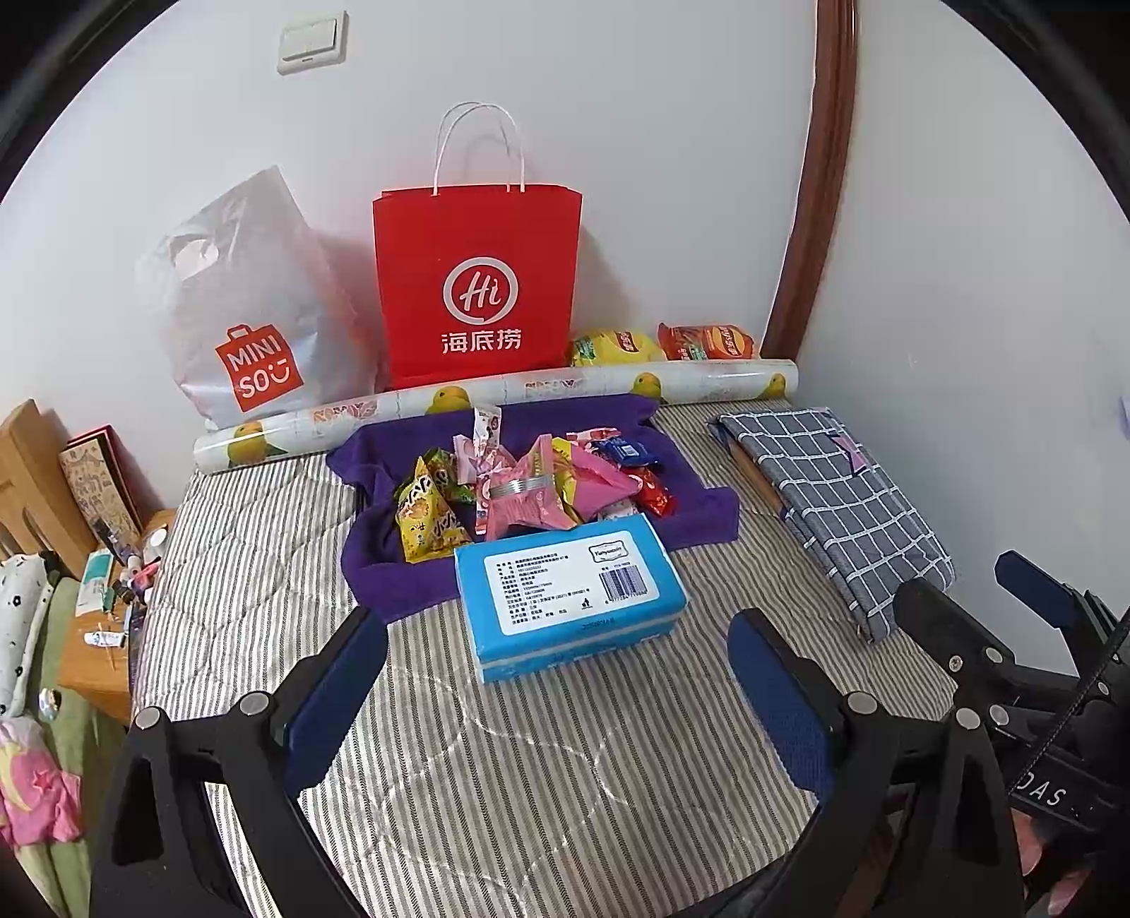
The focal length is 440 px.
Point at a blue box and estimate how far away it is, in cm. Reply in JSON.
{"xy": [543, 597], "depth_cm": 28.8}
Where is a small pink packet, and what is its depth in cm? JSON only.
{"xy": [523, 495], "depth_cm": 32.6}
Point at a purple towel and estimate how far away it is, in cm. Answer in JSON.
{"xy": [374, 460], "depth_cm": 43.4}
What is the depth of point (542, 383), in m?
0.497
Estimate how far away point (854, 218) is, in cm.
50.1
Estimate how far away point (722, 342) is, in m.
0.651
